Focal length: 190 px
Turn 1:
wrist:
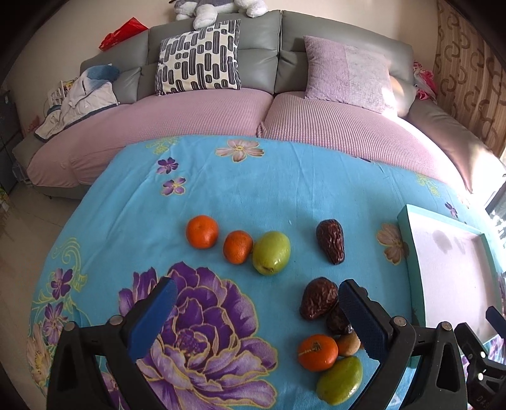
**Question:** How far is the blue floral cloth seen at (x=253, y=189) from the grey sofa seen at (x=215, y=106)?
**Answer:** 407 mm.

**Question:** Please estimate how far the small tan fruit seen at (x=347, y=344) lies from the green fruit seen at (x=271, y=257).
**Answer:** 115 mm.

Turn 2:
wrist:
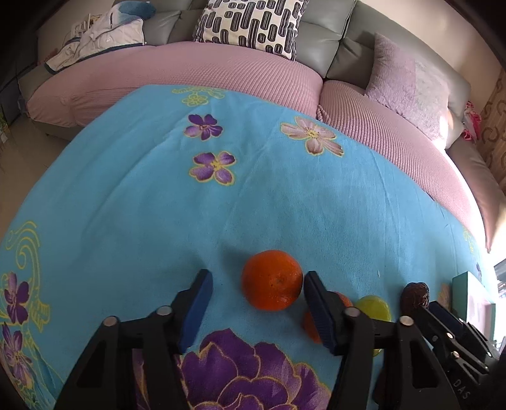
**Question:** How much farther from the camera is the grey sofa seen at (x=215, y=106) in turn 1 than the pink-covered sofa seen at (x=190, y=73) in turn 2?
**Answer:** 216 mm.

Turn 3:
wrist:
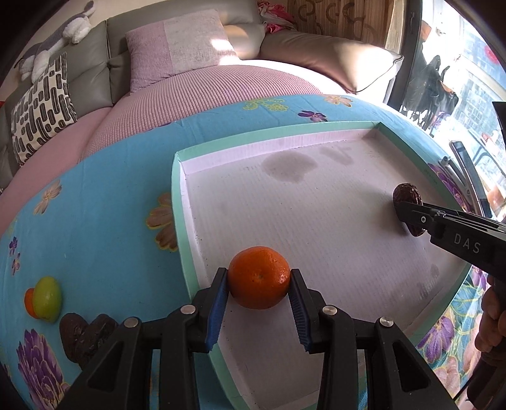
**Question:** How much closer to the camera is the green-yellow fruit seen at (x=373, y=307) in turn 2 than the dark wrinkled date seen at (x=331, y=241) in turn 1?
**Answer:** 99 mm.

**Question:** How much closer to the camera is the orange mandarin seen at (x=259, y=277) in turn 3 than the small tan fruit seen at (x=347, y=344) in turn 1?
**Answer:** 34 mm.

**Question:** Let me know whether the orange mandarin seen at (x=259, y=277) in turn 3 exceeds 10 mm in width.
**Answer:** Yes.

